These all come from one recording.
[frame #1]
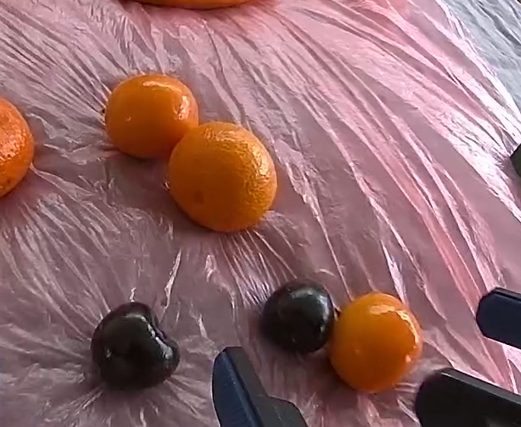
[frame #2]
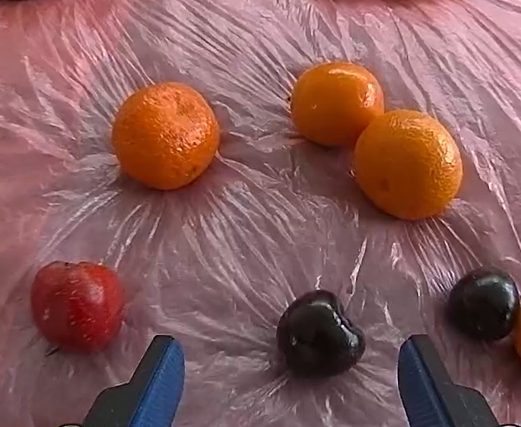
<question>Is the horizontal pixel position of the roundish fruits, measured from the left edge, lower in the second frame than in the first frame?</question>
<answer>No.</answer>
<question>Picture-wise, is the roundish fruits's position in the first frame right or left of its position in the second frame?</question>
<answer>Left.</answer>
